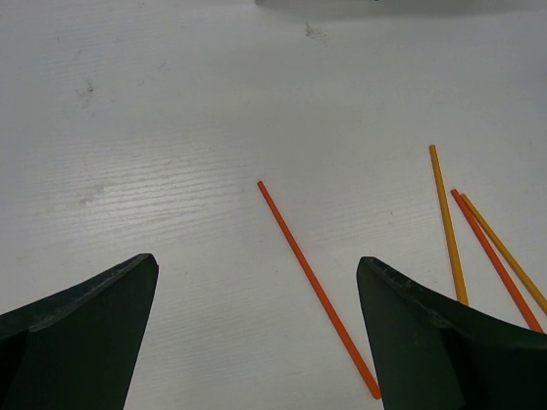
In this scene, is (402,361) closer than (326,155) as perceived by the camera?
Yes

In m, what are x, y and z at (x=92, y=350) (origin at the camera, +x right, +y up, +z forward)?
(-0.047, -0.038, 0.096)

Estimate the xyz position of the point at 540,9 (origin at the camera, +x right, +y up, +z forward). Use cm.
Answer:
(25.6, 18.8, 37.3)

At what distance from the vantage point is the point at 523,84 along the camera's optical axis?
0.354 meters

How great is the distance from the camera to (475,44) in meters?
0.357

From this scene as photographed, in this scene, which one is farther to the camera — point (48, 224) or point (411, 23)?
point (411, 23)

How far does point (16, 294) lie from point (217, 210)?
0.156m

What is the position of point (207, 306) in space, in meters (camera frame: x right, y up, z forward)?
(-0.049, -0.076, 0.282)

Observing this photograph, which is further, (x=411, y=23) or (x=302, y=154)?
(x=411, y=23)

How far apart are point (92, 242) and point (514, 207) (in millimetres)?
345

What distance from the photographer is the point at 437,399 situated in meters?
0.079

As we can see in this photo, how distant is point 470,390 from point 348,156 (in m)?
0.265

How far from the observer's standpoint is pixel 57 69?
1.009 feet

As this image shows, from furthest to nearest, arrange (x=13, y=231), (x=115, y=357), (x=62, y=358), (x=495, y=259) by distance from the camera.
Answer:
(x=495, y=259), (x=13, y=231), (x=115, y=357), (x=62, y=358)

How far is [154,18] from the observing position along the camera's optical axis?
327 mm

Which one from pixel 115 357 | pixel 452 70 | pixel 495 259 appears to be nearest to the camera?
pixel 115 357

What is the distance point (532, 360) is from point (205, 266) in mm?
254

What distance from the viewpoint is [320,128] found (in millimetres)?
322

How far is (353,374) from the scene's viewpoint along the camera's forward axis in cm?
28.3

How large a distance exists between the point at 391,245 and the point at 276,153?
0.389 feet

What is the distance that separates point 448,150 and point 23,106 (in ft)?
1.147

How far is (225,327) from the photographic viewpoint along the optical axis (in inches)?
11.04

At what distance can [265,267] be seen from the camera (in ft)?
0.961
